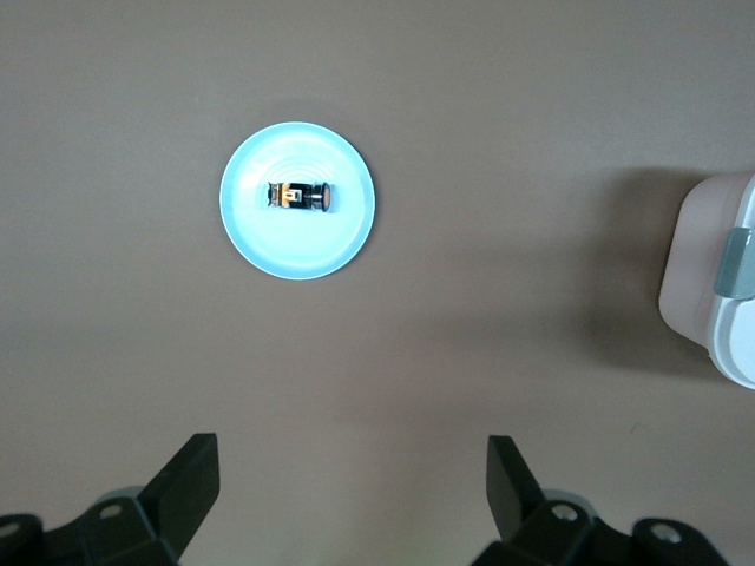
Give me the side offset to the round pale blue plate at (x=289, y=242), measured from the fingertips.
10.4 cm to the left
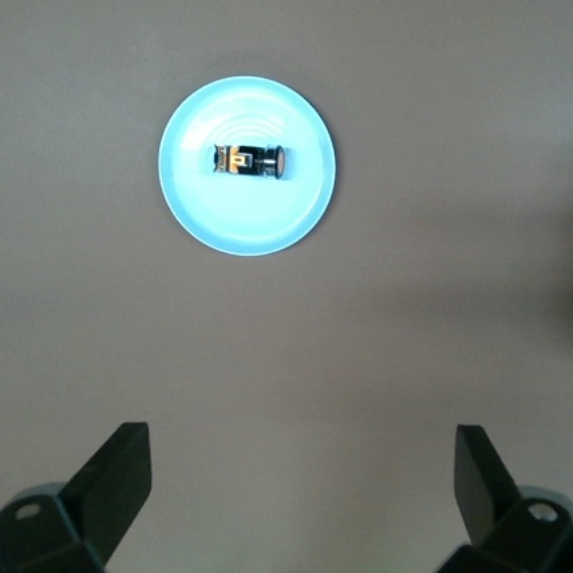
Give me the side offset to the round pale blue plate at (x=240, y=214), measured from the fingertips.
9.3 cm to the left
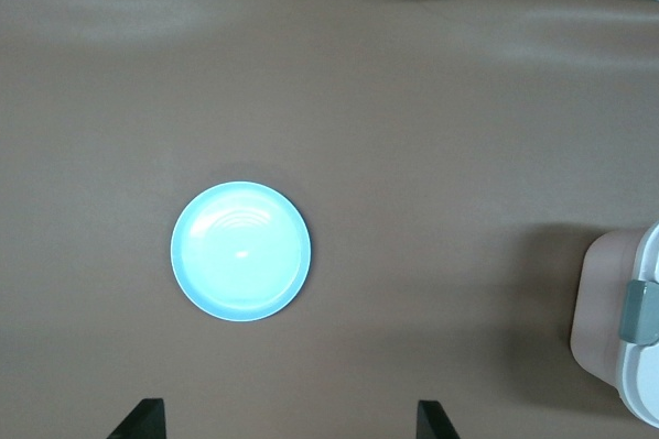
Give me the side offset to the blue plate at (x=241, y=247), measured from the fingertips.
9.2 cm to the left
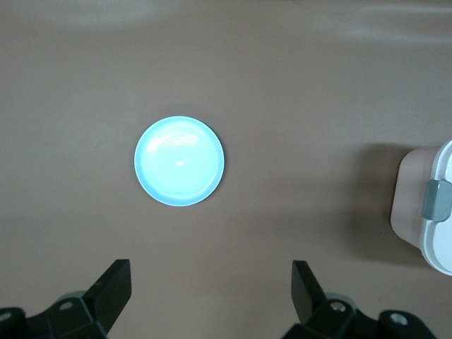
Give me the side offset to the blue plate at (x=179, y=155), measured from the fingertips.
9.2 cm to the left
